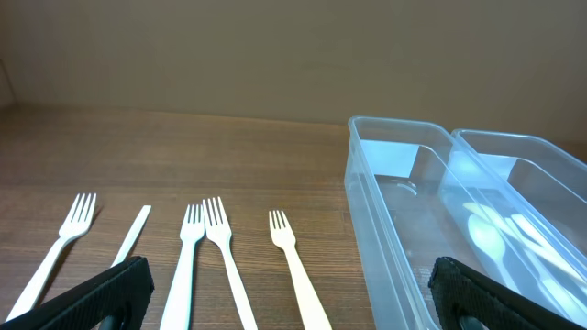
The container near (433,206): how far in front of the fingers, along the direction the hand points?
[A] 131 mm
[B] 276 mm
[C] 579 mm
[B] 276 mm
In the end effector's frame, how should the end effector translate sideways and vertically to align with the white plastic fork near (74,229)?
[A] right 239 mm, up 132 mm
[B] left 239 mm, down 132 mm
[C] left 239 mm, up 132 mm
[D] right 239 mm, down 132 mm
[B] left 239 mm, down 132 mm
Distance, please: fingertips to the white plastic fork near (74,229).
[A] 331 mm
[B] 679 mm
[A] 331 mm
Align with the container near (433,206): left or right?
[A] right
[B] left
[A] right
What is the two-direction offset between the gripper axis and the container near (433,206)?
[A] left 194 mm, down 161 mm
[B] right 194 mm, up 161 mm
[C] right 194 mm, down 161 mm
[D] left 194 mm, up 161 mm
[C] right 194 mm, down 161 mm
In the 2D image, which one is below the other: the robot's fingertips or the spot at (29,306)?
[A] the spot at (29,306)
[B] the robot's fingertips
[A] the spot at (29,306)
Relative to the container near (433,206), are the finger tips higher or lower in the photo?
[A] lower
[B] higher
[A] lower
